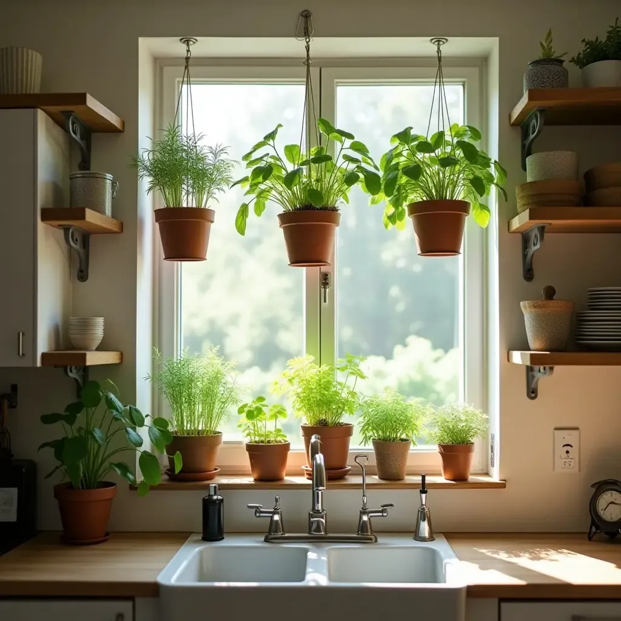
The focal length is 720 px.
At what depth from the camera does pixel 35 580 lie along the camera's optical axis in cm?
186

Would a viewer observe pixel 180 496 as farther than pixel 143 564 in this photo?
Yes

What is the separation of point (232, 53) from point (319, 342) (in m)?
1.08

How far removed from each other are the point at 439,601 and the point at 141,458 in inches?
38.1

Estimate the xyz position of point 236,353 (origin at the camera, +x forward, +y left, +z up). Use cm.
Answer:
(259, 27, -16)

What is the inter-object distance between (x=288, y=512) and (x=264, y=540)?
0.15 meters

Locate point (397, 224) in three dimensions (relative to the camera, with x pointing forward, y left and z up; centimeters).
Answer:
(242, -29, 29)

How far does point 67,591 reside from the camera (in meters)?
1.86

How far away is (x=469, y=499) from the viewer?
2.36 meters

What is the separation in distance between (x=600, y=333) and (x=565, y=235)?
0.39m

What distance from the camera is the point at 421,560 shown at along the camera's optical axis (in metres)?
2.18

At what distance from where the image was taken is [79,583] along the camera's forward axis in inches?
72.9

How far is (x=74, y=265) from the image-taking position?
7.88 ft

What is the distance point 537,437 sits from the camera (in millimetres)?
2355

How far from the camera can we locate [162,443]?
2.20m

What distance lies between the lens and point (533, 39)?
239 centimetres

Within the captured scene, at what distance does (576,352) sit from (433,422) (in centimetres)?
55

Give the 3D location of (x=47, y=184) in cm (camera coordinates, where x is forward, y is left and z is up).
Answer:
(219, 80, 38)

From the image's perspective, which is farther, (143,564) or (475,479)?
(475,479)

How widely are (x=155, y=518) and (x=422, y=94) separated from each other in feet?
5.73

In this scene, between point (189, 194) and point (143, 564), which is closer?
point (143, 564)
